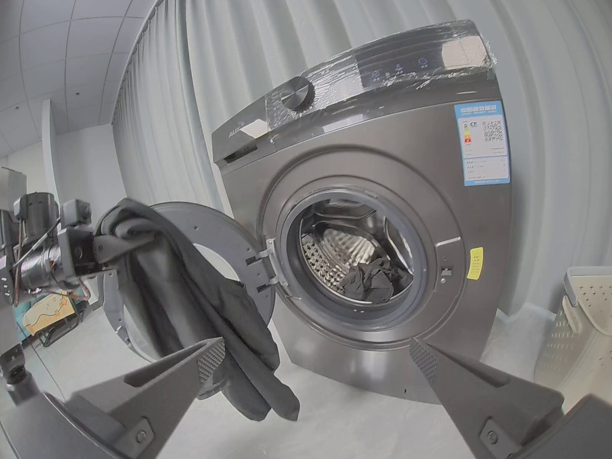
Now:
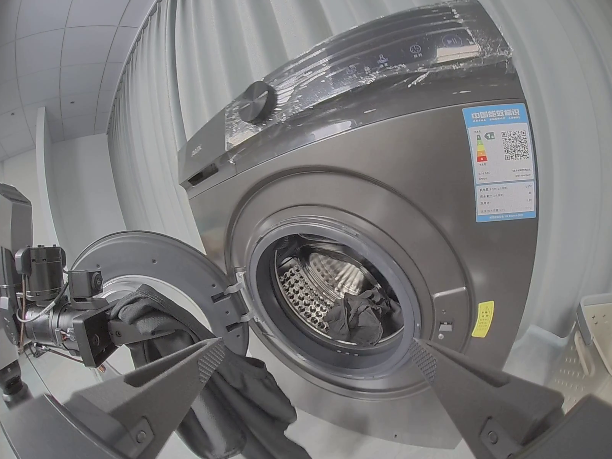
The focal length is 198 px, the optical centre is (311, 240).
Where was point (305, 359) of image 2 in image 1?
[325, 316]
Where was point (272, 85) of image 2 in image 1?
[310, 81]
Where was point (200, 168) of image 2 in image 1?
[238, 147]
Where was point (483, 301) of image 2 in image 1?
[474, 247]
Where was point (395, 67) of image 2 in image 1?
[408, 75]
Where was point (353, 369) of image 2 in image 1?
[368, 322]
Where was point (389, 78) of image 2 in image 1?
[403, 82]
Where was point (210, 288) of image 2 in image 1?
[245, 252]
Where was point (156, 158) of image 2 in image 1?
[168, 145]
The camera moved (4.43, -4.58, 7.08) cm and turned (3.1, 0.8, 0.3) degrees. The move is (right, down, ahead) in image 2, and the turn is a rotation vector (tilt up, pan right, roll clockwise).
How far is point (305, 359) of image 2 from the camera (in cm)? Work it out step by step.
Same point in image 1: (325, 316)
Lens distortion: too large to triangulate
Depth: about 39.1 cm
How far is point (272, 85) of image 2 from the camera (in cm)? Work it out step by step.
Same point in image 1: (310, 81)
Lens distortion: too large to triangulate
Depth: about 21.6 cm
